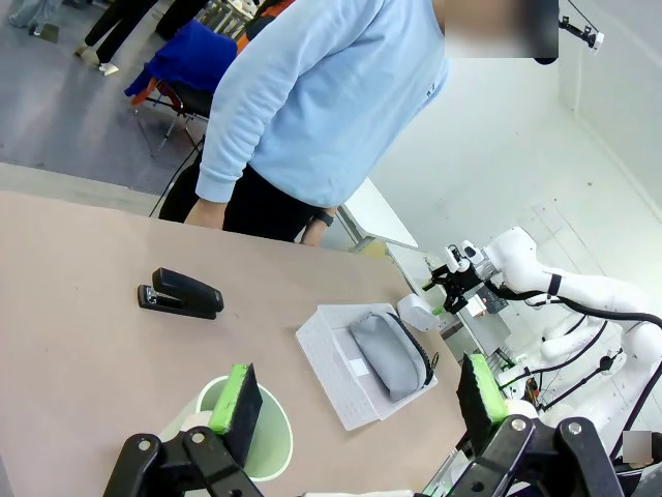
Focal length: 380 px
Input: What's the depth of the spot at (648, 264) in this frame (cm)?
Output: It's roughly 230.7 centimetres from the lens.
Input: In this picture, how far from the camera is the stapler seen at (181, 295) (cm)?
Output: Maybe 45.5 centimetres.
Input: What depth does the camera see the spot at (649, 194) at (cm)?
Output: Estimated at 235.6 centimetres.
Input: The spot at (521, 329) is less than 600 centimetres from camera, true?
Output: Yes.
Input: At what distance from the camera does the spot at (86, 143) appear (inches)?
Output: It's about 63.7 inches away.
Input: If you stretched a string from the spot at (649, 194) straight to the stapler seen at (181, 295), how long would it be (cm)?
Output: It comes to 351.9 centimetres.
